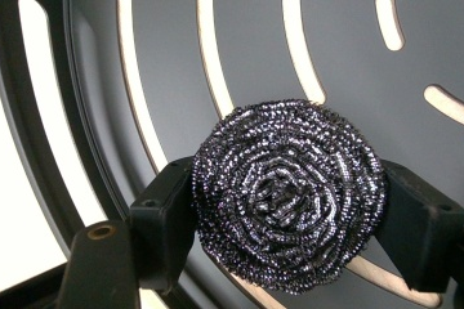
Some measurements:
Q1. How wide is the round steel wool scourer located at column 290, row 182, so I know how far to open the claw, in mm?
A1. Approximately 54 millimeters

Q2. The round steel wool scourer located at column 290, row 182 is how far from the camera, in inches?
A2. Approximately 3.0 inches

